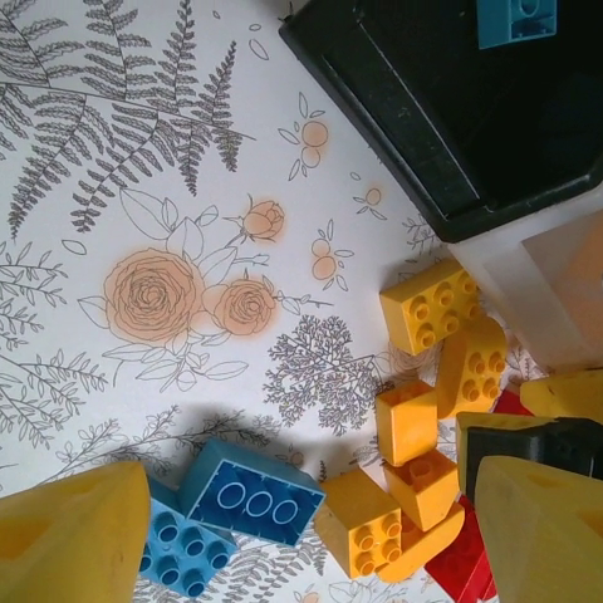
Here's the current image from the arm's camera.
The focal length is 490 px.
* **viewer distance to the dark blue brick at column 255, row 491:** 8.8 in
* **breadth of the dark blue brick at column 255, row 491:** 1.4 in
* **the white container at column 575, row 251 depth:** 12.4 in
